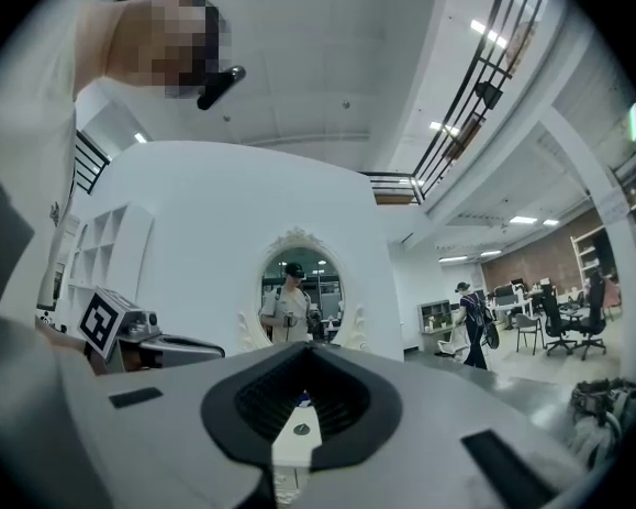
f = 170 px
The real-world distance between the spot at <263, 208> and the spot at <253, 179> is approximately 28.7 centimeters.
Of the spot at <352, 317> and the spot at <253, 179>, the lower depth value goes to the spot at <352, 317>.
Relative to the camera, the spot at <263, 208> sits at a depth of 97.5 centimeters.
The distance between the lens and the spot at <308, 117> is 366.2 centimeters.
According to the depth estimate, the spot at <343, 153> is 472.4 centimeters from the camera.
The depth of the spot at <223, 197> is 102.1 centimeters.
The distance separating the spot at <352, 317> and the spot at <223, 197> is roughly 110.8 centimeters.
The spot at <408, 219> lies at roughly 281.7 centimeters from the camera.
